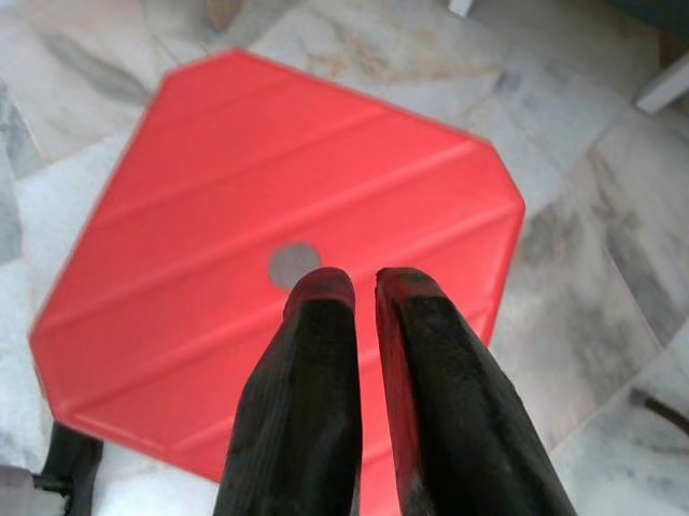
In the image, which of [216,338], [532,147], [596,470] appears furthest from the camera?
[532,147]

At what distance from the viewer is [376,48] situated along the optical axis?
0.818 metres

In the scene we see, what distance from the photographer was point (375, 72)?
806mm

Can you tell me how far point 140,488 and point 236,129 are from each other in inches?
22.86

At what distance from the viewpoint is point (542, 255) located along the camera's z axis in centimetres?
74.6

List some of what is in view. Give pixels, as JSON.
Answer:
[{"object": "red stool", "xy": [269, 324]}]

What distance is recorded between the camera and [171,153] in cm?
28.3

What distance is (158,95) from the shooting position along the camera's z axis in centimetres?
29.4

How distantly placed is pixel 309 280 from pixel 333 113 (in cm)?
23.1

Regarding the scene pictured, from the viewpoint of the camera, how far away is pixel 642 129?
0.832 meters

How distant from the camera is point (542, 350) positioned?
71.0 centimetres

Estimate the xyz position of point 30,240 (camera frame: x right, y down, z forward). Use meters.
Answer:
(-0.505, -0.022, 0.699)

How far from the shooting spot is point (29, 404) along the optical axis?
637 millimetres

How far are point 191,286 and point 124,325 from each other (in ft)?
0.143

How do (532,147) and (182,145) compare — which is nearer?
(182,145)

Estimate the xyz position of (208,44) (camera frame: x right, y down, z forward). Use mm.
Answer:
(-249, -387, 798)

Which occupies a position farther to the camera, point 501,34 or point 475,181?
point 501,34

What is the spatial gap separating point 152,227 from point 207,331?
0.245 feet
